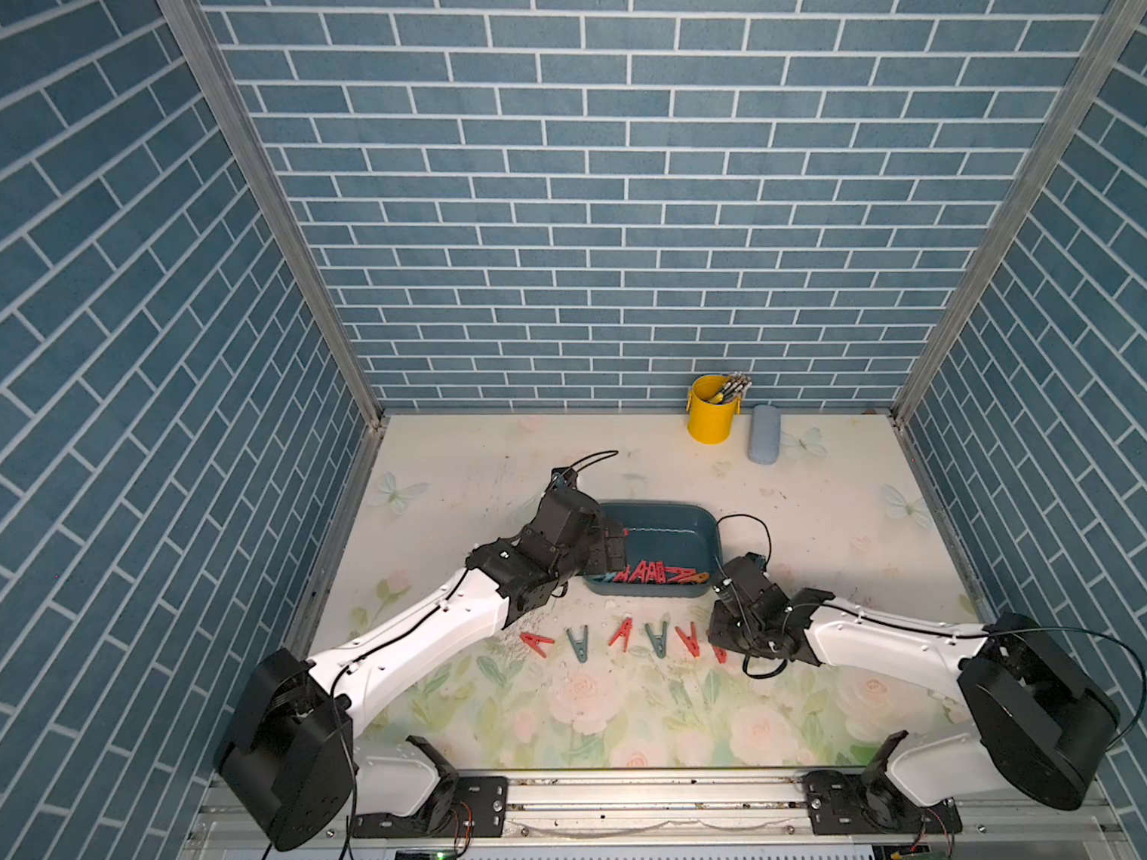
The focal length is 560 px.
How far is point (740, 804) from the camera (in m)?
0.769
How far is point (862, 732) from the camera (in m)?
0.819
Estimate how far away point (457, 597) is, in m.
0.536
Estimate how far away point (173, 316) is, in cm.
70.3
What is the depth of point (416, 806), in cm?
62.4
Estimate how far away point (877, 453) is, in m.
1.176
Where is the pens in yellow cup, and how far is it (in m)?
(733, 388), 1.049 m
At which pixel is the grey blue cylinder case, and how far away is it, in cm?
(764, 437), 116.4 cm
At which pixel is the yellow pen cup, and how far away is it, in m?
(711, 420), 1.148 m
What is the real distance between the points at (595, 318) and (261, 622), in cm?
77.3
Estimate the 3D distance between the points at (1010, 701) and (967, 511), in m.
0.721
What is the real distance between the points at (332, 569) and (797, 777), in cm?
84.2
